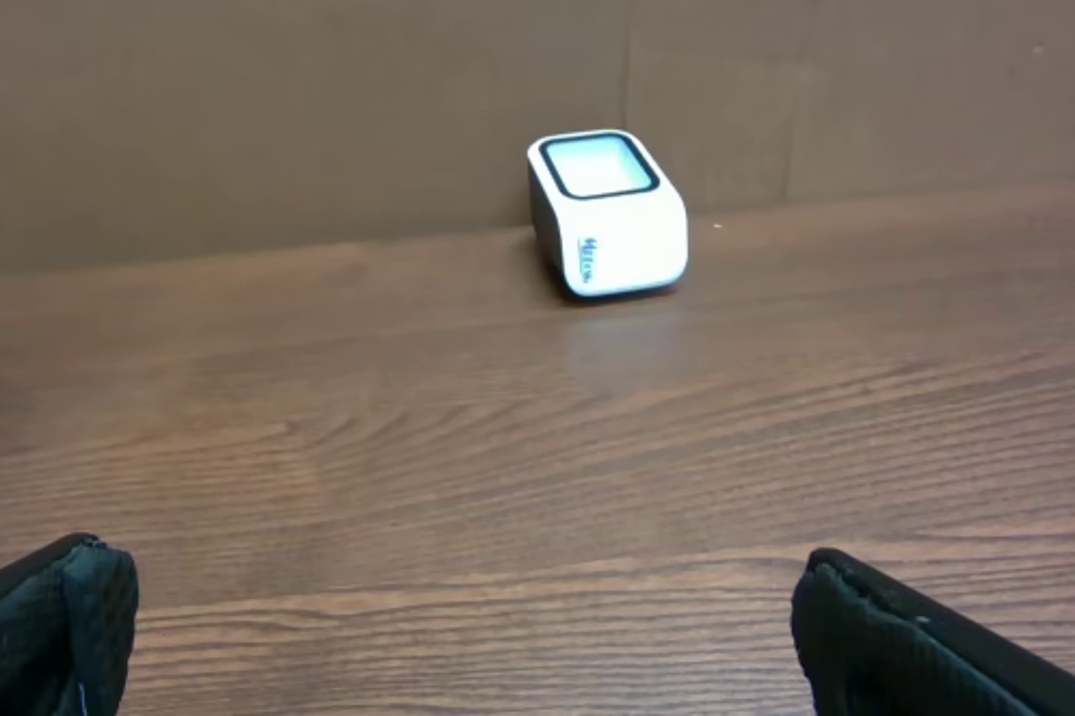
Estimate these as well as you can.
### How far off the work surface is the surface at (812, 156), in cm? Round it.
Its height is 4 cm.

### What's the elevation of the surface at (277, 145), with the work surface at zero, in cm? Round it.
It's 8 cm up.

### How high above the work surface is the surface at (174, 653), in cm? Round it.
It's 0 cm up.

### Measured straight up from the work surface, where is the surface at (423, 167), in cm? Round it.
Its height is 5 cm.

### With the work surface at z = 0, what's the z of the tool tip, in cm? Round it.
I'd estimate 17 cm.

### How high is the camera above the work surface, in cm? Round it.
It's 25 cm up.

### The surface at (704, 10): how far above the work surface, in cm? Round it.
It's 16 cm up.

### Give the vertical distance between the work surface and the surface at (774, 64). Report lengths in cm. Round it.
Its height is 12 cm.

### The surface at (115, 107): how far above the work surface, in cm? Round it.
Its height is 13 cm.

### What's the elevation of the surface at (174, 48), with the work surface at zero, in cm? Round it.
It's 17 cm up.

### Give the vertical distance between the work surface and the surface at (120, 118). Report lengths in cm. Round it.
Its height is 12 cm.

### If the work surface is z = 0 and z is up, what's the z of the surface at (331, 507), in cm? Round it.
Its height is 0 cm.

